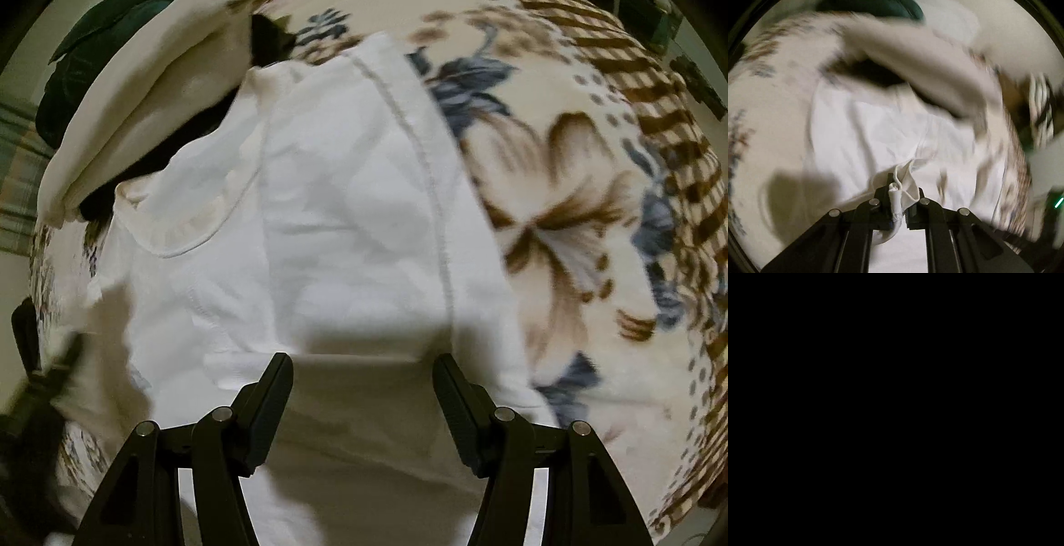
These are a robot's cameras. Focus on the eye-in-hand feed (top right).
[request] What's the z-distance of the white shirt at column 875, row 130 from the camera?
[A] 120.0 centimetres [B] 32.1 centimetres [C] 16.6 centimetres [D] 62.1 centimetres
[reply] [C] 16.6 centimetres
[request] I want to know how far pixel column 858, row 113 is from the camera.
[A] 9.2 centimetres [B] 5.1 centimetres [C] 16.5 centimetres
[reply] [C] 16.5 centimetres
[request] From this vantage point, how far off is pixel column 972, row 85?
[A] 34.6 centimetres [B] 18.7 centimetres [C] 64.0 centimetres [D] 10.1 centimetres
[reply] [B] 18.7 centimetres
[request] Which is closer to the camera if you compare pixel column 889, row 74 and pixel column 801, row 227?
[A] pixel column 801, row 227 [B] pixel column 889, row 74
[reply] [A] pixel column 801, row 227
